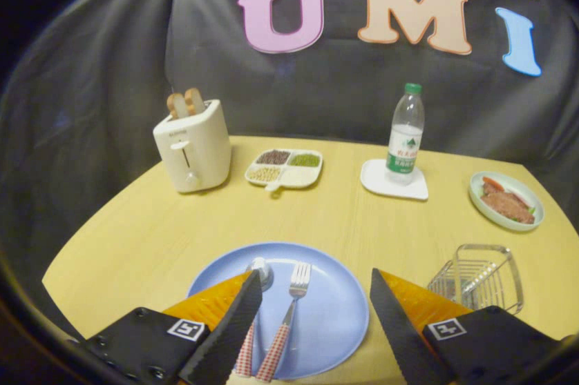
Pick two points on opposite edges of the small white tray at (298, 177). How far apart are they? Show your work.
Physical size ≈ 17.0 cm
Edges: (246, 170), (320, 170)
Apparent size = 320 - 246 = 74 px
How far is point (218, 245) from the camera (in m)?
0.321
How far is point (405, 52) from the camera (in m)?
0.502
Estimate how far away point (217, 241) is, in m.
0.329
